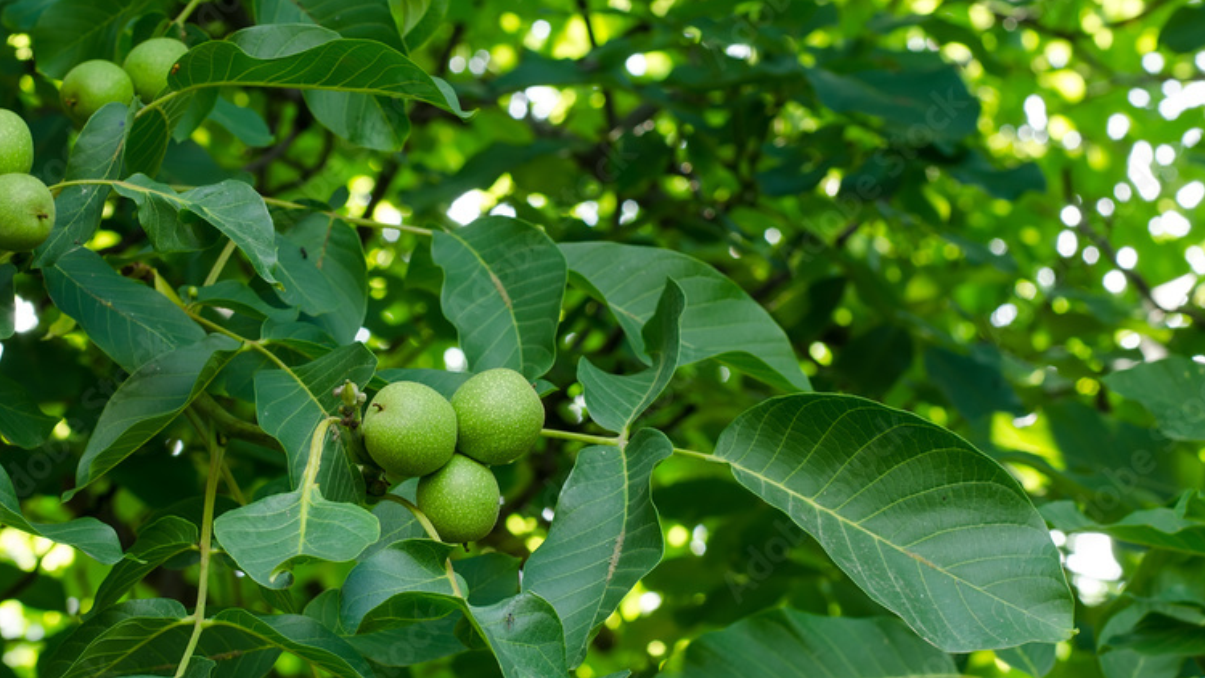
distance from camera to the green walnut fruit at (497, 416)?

73.6 cm.

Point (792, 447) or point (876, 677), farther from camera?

Probably point (876, 677).

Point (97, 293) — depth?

83.2 cm or so.

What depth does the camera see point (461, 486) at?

Depth: 73.0 cm.

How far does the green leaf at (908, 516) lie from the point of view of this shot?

70.7 cm, roughly.

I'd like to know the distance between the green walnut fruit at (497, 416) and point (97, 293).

roughly 23.6 cm

